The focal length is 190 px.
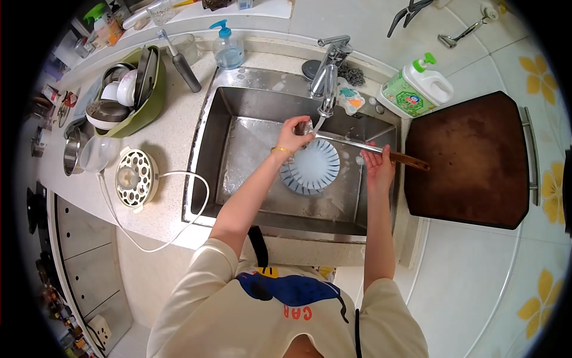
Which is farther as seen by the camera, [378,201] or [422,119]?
[422,119]

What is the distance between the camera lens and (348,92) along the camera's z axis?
462mm

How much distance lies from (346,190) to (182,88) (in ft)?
2.231

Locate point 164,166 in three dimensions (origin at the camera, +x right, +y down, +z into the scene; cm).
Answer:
(-35.6, -6.8, 39.8)

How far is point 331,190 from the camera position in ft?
2.288

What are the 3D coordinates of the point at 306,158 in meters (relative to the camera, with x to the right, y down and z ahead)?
(0.031, -0.109, 0.608)

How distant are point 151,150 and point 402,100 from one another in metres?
0.740

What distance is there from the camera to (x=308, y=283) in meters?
0.289

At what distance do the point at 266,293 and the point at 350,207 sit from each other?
53.0 cm

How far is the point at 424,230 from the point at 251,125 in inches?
27.41

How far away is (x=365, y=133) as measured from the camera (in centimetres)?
74.5

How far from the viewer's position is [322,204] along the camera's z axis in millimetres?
696

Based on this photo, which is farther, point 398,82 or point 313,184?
point 313,184

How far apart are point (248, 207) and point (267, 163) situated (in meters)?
0.109

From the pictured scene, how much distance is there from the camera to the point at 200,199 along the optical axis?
0.423 m

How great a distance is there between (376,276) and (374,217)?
13.1 centimetres

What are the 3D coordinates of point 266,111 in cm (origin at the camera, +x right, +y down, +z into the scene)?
(-10.8, -27.7, 59.2)

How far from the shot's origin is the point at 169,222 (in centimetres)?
40.2

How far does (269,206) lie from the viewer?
66.9 centimetres

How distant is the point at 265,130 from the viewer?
646mm
